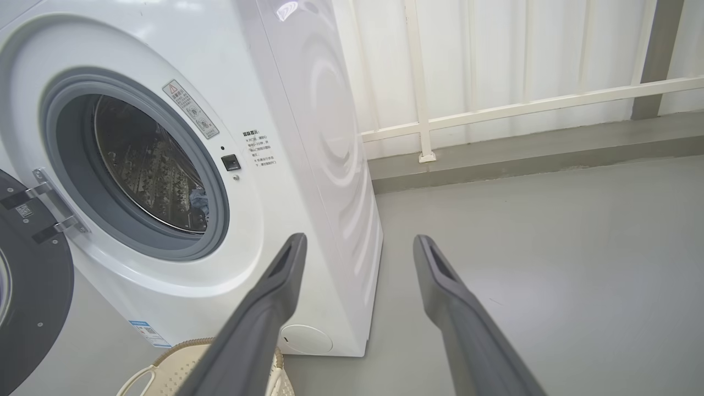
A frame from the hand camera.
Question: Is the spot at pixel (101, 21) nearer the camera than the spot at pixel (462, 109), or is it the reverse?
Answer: spot at pixel (101, 21)

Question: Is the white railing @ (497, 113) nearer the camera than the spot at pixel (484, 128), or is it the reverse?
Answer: white railing @ (497, 113)

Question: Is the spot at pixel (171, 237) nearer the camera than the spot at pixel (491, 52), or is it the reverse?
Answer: spot at pixel (171, 237)

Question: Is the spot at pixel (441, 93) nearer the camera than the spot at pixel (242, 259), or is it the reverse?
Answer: spot at pixel (242, 259)

